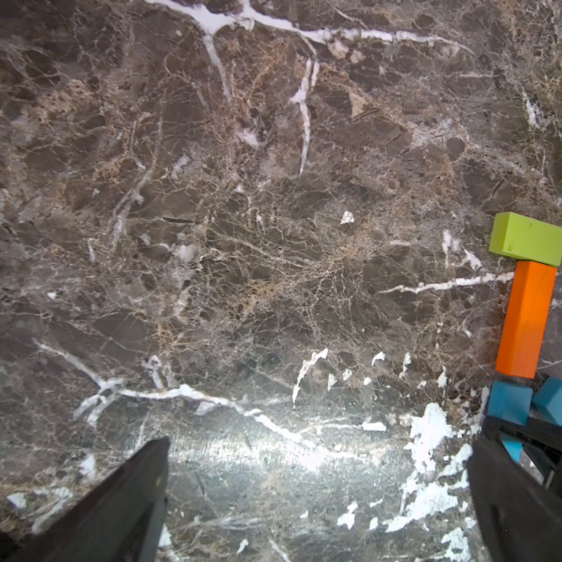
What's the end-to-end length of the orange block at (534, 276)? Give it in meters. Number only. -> 0.088
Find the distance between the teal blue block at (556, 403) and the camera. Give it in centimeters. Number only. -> 27.0
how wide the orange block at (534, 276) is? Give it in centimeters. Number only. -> 3.3
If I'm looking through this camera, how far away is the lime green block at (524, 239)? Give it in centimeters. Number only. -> 25.1
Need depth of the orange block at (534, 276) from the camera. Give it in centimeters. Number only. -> 25.6
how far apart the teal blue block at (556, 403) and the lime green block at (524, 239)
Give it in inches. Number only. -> 5.4
